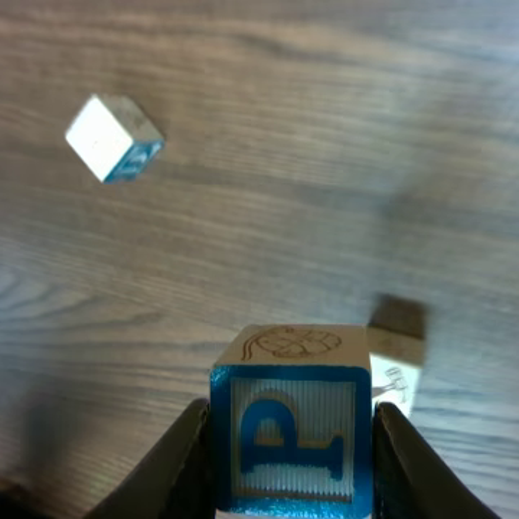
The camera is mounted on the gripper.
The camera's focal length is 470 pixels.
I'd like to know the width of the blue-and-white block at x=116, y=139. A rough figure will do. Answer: About 0.04 metres
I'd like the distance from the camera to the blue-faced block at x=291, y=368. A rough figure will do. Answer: About 0.09 metres
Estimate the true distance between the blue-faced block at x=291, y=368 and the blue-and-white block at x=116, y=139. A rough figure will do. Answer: About 0.18 metres
